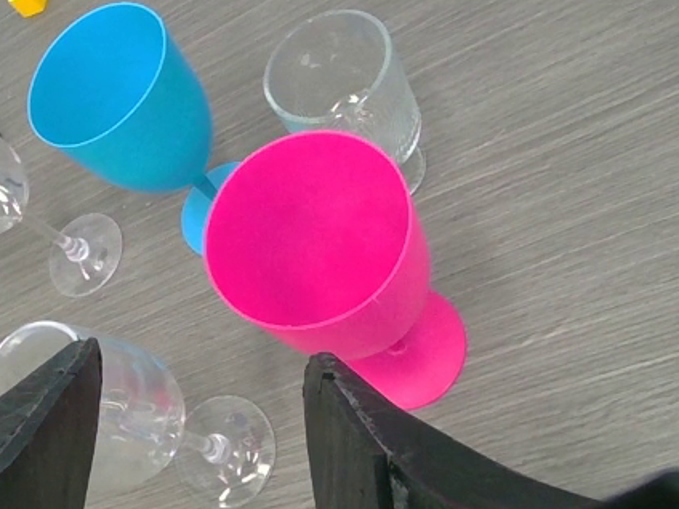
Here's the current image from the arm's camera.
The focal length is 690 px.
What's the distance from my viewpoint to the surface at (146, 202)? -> 20.0 inches.
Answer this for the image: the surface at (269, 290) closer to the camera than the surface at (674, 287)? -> Yes.
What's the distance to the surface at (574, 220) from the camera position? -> 16.1 inches.
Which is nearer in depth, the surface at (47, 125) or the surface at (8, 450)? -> The surface at (8, 450).
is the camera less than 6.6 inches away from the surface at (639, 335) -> No.
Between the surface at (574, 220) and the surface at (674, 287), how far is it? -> 2.4 inches.
